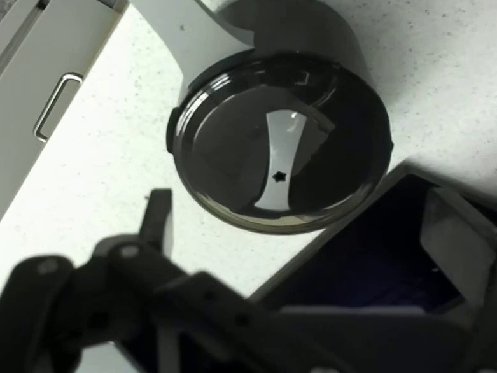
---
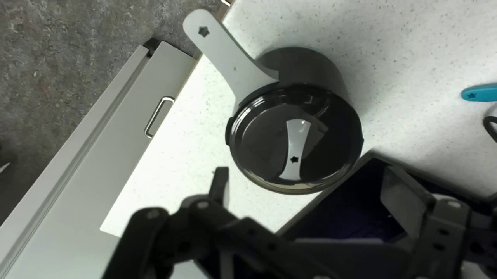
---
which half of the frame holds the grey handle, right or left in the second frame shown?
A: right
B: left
B
